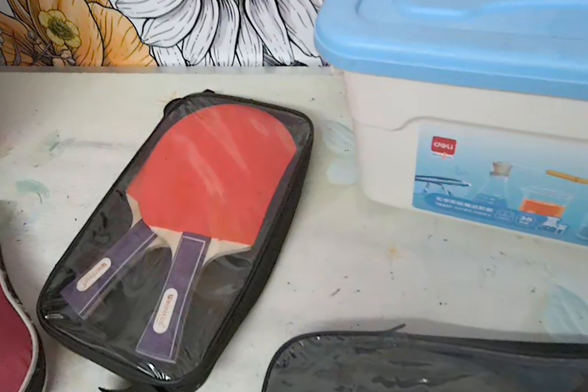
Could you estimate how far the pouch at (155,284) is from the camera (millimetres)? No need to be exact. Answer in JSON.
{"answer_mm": 393}

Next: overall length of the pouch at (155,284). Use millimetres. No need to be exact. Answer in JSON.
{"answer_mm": 274}

